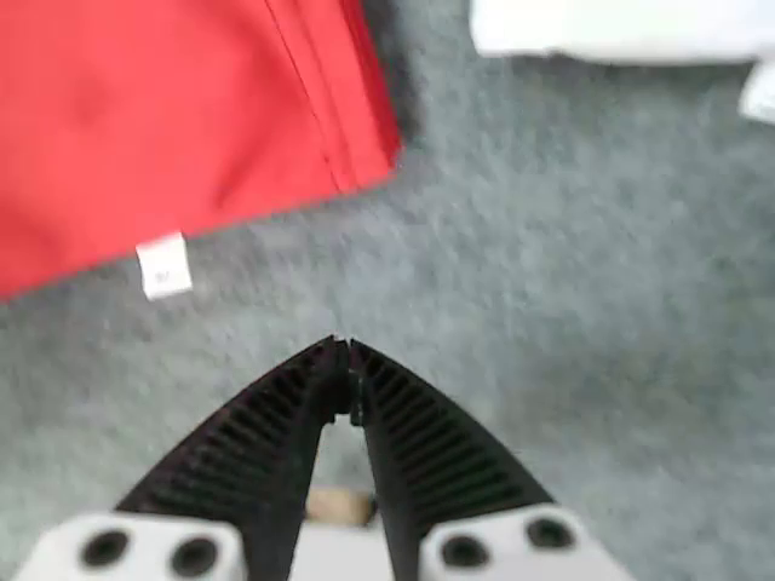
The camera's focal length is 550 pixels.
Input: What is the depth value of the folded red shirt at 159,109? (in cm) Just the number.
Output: 16.8
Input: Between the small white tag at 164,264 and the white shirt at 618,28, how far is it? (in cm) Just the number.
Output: 15.5
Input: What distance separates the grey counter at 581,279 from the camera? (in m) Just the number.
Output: 0.183
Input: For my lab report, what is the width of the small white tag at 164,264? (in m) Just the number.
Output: 0.018
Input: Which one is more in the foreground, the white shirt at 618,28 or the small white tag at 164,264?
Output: white shirt
